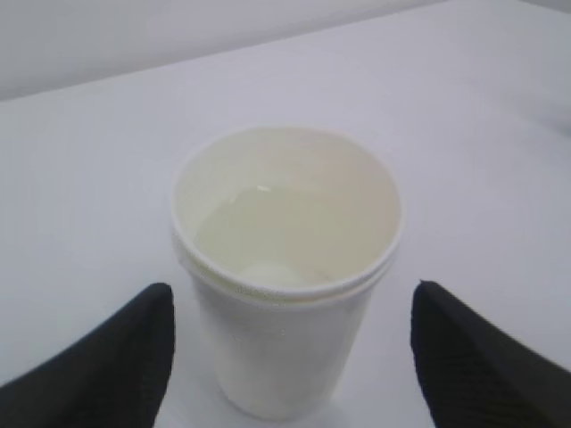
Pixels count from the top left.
Q: Which is the more distant of the white paper cup at pixel [285, 267] and the point at [176, 137]? If it isn't there, say "absent".
A: Farther: the point at [176, 137]
